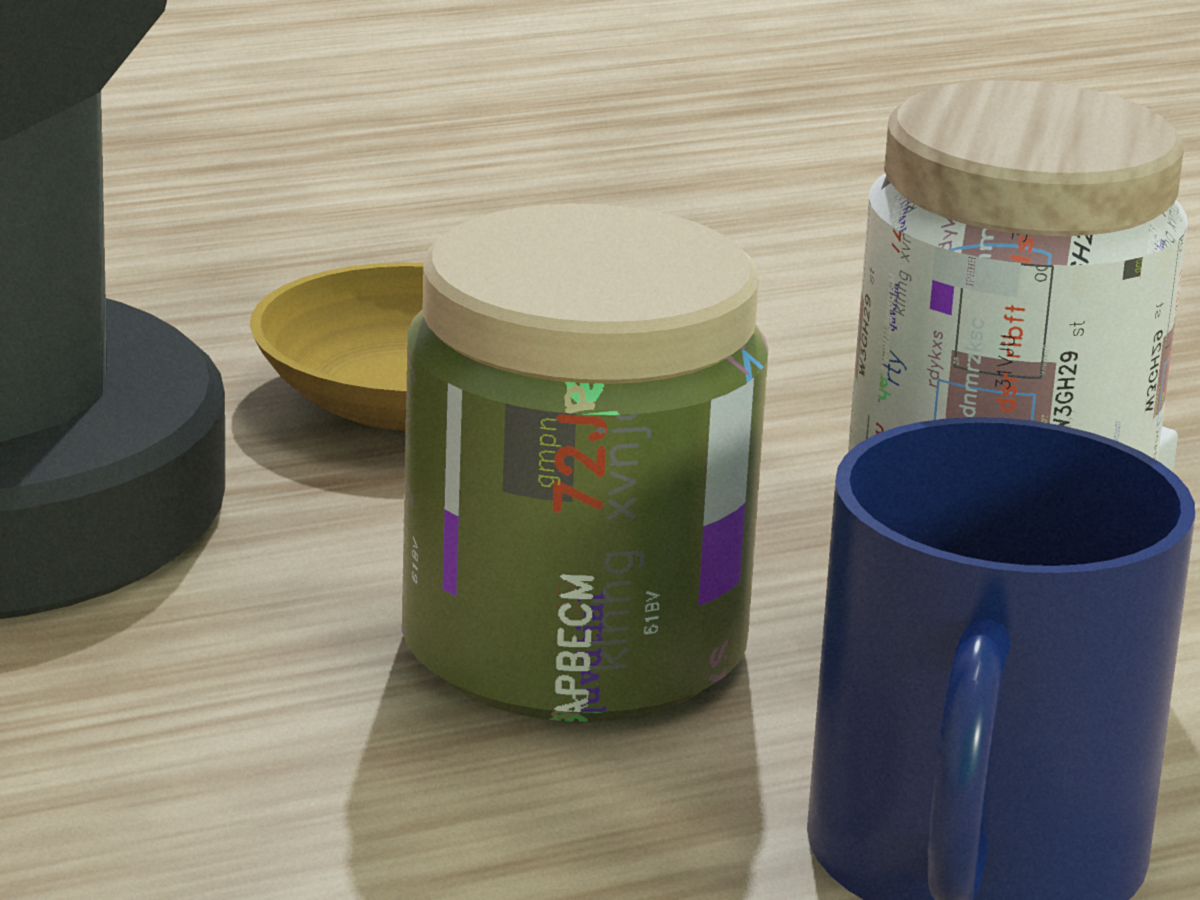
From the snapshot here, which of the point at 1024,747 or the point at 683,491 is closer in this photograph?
the point at 1024,747

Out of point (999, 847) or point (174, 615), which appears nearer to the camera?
point (999, 847)

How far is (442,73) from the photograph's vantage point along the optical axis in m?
1.187

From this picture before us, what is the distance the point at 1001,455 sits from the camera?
2.361ft

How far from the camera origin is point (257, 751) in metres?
0.742

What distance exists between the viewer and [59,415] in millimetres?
813

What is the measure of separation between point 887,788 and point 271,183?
1.496 ft

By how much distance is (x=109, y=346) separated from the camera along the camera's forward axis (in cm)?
86.0

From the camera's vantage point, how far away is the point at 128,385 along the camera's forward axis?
838 mm

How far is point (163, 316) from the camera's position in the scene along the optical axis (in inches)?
38.19

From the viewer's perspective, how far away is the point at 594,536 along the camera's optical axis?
2.409ft

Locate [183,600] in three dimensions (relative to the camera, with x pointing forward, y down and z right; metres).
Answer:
(0.807, 0.037, -0.103)

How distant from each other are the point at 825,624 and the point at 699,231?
118 mm

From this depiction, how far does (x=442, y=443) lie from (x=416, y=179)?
35.6cm

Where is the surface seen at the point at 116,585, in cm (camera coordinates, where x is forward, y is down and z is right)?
(80.4, 3.3, -11.9)

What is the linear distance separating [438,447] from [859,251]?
329 mm

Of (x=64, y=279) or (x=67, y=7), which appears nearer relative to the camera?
(x=67, y=7)

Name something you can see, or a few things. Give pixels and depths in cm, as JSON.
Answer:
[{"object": "mug", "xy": [996, 662], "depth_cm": 64.2}]
